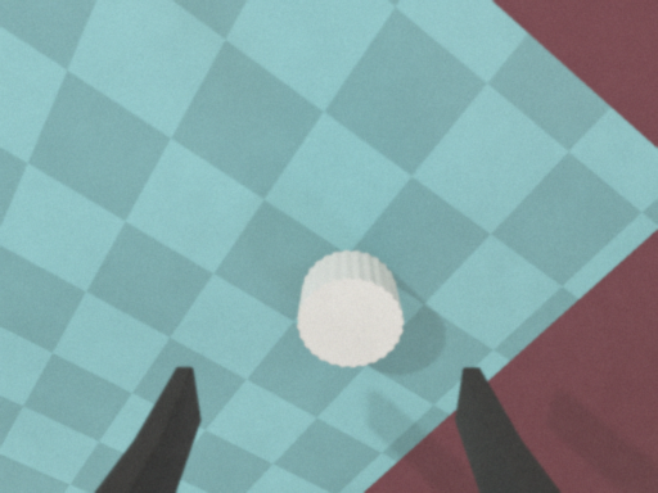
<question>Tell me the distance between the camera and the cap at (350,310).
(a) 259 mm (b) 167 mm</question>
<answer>(b) 167 mm</answer>
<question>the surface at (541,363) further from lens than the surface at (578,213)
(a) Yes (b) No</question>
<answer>(a) Yes</answer>
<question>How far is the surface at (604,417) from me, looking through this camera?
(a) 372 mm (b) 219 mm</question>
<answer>(b) 219 mm</answer>
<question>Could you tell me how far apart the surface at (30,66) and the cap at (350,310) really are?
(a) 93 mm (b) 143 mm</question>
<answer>(b) 143 mm</answer>
